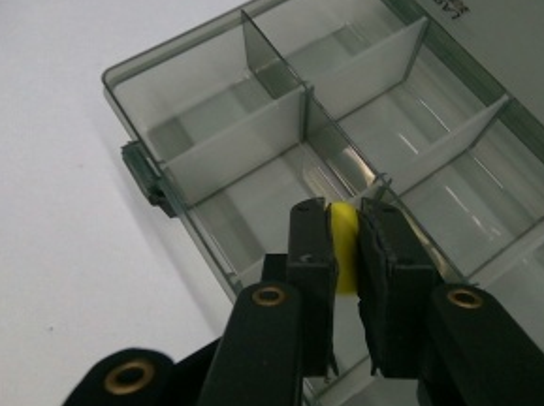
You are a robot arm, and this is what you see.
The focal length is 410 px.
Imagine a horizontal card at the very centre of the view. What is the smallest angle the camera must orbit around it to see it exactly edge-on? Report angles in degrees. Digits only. 69
